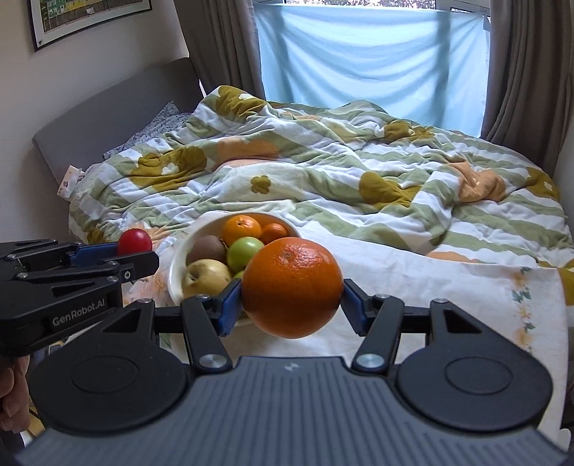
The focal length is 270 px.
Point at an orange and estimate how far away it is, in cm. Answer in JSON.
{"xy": [291, 284], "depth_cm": 11.4}
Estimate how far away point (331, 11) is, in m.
1.07
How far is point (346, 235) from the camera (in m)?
0.63
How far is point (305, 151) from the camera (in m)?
0.92
